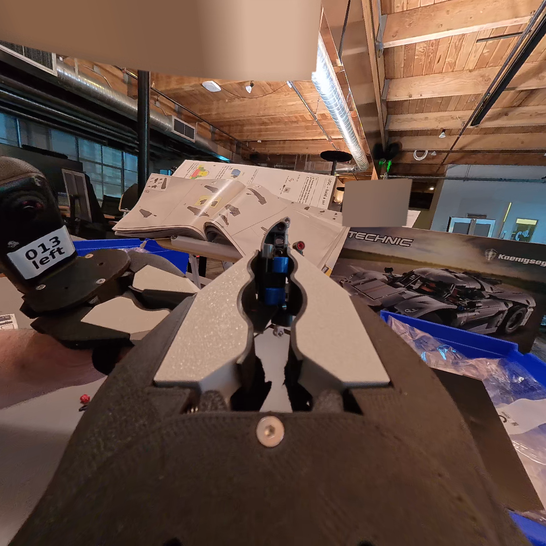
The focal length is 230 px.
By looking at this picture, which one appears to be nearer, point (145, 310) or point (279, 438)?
point (279, 438)

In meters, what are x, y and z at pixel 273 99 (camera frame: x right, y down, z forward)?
(0.009, -3.489, 4.611)

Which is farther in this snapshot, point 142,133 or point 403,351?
point 142,133

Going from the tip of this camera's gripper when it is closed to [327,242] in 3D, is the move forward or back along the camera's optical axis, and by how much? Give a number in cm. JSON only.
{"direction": "forward", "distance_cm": 30.3}

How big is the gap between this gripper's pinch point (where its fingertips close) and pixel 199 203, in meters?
0.41

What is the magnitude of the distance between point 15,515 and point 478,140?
23.875ft

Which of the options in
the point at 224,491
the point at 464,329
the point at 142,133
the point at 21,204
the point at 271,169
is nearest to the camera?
the point at 224,491

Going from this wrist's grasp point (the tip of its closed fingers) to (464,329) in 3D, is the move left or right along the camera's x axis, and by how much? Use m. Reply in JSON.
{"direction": "right", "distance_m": 0.341}

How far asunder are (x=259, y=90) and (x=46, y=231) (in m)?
5.70

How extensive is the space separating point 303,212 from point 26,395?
1.584ft

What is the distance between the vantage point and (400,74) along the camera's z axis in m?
3.56

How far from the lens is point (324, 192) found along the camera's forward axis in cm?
54.2

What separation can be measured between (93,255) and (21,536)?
205mm

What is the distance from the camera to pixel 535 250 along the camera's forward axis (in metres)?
0.36

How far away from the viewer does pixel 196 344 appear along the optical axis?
7.3 centimetres

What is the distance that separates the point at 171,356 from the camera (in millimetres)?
69

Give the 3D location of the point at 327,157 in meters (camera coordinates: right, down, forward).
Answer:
(0.720, -1.513, 3.013)

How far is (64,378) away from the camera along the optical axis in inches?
7.80

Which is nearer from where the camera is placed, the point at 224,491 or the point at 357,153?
the point at 224,491

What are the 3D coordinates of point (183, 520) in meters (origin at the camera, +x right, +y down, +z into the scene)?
(-0.015, 0.041, 0.038)

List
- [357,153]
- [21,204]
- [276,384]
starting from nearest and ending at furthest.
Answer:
[21,204]
[276,384]
[357,153]

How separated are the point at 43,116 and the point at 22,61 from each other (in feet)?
6.80

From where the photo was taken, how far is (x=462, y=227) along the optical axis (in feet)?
3.65

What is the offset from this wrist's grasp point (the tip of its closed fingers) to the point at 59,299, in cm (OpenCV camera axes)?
(-15.1, 3.4, 0.9)

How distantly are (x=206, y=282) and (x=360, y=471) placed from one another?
793mm

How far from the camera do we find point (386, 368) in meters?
0.07

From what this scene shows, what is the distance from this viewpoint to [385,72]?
3.58m
